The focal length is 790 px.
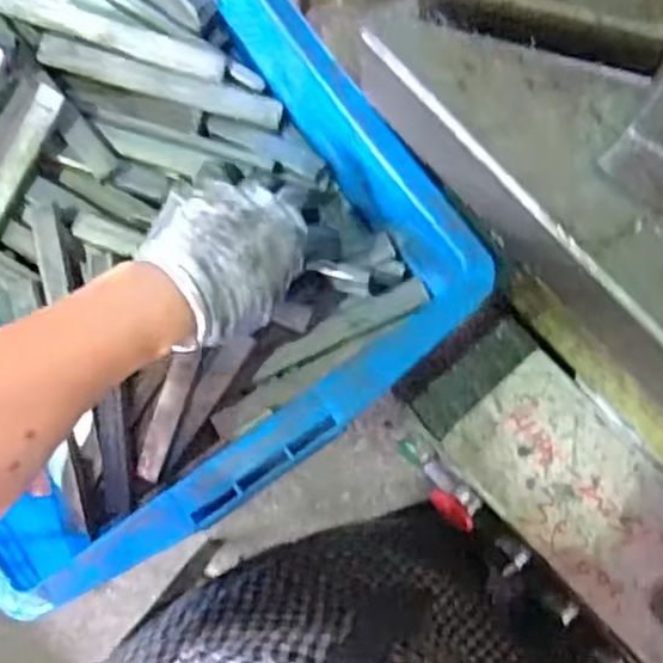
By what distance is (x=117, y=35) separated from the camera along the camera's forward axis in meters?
0.609

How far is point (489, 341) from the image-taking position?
1.817 feet

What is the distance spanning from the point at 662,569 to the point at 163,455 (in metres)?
0.338

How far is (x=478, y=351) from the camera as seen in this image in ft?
1.810

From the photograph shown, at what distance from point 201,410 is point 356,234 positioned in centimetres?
17.9

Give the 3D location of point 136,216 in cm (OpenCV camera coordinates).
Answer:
(-15.2, -8.2, 60.7)

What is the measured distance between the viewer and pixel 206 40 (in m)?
0.609

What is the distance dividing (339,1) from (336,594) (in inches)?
42.77

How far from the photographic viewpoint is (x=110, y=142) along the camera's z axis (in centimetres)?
58.4

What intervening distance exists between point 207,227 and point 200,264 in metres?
0.031

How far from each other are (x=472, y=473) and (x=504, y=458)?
0.93 inches

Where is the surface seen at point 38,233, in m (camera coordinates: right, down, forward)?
(-0.208, -0.065, 0.553)

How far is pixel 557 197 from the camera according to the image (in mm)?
406

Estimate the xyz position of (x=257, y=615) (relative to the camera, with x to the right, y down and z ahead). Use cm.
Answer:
(-4.6, 17.5, 45.5)

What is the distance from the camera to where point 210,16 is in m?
0.610

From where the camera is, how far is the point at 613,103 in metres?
0.418

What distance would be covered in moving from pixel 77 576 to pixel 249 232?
223 mm

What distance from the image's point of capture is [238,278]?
0.455 metres
